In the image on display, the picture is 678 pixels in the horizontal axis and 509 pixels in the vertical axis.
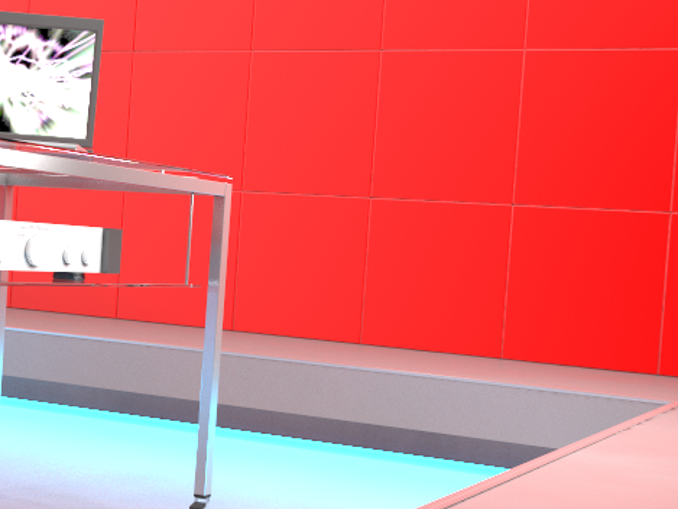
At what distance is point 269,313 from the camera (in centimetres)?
451

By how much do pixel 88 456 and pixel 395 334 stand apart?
1389 mm

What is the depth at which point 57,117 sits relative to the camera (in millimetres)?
2423

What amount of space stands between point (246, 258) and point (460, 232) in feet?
2.64

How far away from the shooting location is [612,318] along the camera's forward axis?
13.1 ft

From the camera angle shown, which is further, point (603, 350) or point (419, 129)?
point (419, 129)

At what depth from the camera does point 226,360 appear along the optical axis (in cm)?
366

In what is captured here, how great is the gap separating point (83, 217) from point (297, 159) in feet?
3.04

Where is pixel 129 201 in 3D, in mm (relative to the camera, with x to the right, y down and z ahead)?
(-782, -196, 4772)

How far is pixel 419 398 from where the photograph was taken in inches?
134

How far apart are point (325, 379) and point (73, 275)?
1.46m

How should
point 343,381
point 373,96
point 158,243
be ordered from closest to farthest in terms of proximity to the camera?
1. point 343,381
2. point 373,96
3. point 158,243

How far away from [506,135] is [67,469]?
1.88 meters

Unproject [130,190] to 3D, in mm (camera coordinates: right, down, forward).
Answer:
(-412, -127, 2530)

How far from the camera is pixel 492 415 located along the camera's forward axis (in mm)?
3329

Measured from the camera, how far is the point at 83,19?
2.47m

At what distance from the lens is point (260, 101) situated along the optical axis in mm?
4550

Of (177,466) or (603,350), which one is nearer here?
(177,466)

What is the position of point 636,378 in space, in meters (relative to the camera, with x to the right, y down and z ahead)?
(0.88, 0.36, 3.79)

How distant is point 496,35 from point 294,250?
39.6 inches

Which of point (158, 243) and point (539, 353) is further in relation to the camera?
point (158, 243)

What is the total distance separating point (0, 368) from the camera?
2.68m

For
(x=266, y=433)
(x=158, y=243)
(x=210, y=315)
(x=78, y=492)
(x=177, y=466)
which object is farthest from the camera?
(x=158, y=243)
